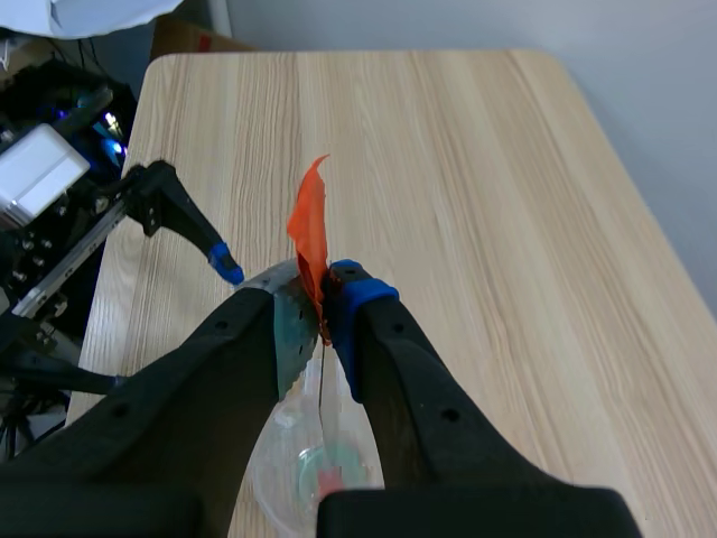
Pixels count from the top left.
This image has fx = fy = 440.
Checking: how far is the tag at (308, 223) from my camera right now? 11.0 cm
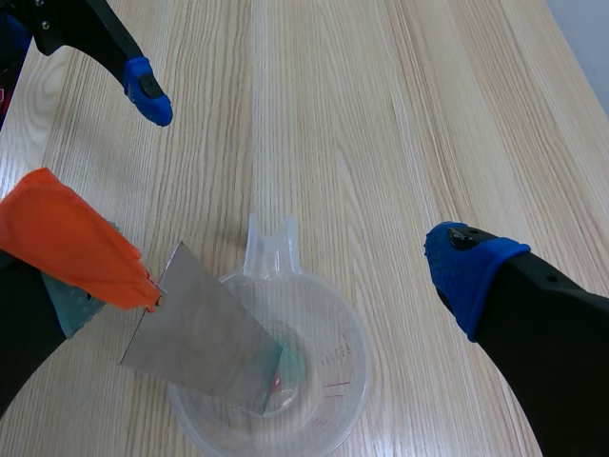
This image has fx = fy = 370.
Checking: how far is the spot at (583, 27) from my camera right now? 55.6 cm
